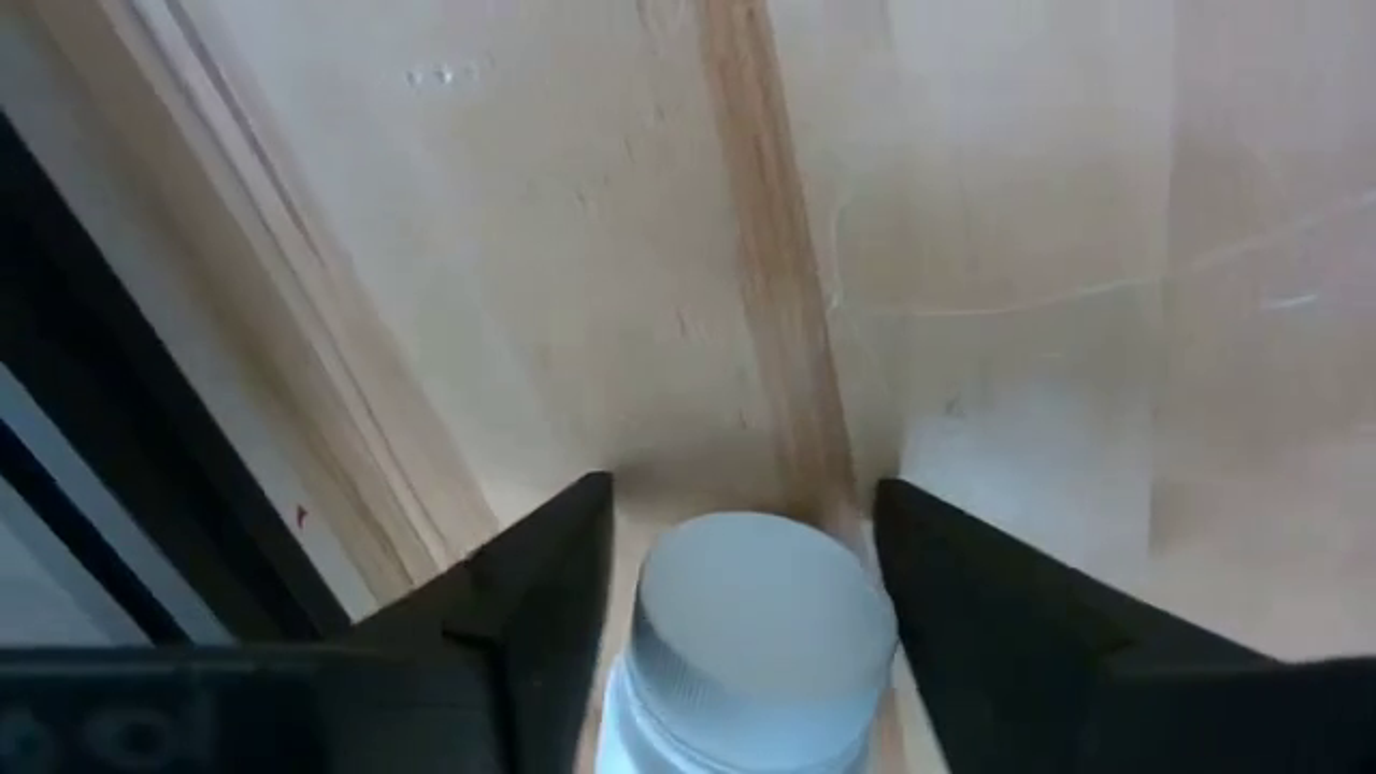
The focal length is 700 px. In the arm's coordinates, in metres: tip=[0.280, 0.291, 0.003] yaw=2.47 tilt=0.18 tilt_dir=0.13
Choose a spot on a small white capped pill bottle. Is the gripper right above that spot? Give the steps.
Small white capped pill bottle: at (766, 643)
Going straight down, the gripper lands at: (757, 514)
Offset right in the picture ≈ 0.003 m
Offset up in the picture ≈ 0.000 m
Picture right, in the arm's axes = (cos(yaw), sin(yaw)) = (cos(2.47), sin(2.47)) = (-0.783, 0.622)
Picture up, in the arm's axes = (-sin(yaw), cos(yaw)) = (-0.622, -0.783)
Move = offset right × picture right + offset up × picture up = 0.003 × (-0.783, 0.622) + 0.000 × (-0.622, -0.783) = (-0.002, 0.002) m
Goal = tip + move = (0.280, 0.291) + (-0.002, 0.002) = (0.278, 0.293) m
Length of the move = √((-0.002)² + 0.002²) = 0.003 m
Lined up (within 0.02 m)? 0.003 < 0.02, so yes
